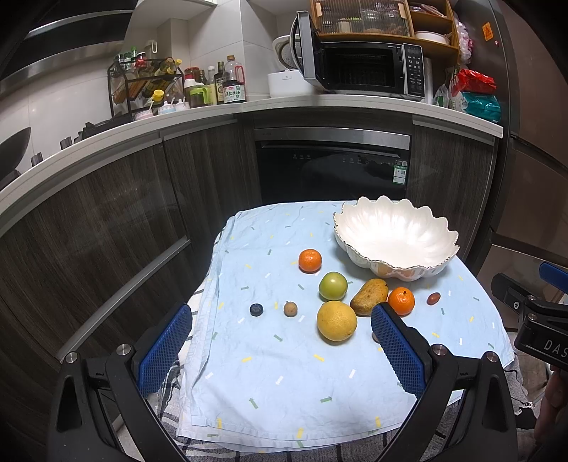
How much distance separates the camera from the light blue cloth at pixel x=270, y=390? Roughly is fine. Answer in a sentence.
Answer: The light blue cloth at pixel x=270, y=390 sits 23 cm from the camera.
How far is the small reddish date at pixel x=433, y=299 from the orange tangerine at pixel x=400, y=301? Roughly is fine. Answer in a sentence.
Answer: The 3D distance between the small reddish date at pixel x=433, y=299 and the orange tangerine at pixel x=400, y=301 comes to 8 cm.
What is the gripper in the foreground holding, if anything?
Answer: Nothing, it is empty
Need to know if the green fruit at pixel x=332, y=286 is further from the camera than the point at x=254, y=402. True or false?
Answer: true
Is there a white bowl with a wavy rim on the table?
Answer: Yes, there is
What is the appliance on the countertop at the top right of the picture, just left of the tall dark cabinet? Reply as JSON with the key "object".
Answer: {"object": "microwave"}
